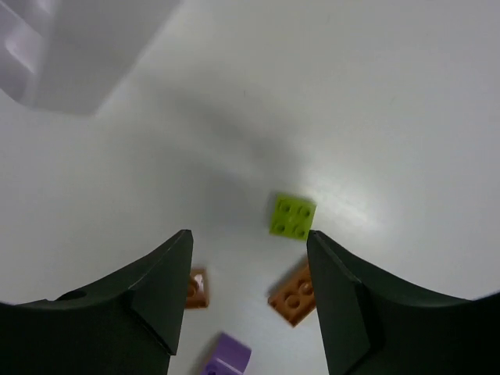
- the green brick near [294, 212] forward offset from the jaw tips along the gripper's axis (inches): 2.6
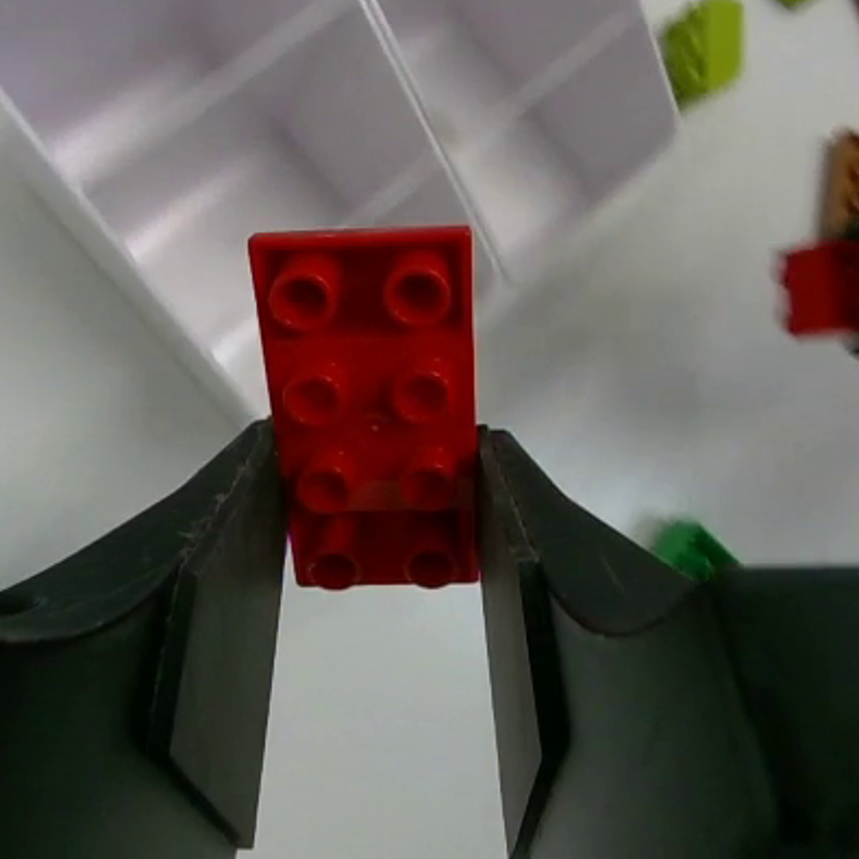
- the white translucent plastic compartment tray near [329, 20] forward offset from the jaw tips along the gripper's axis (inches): 5.9
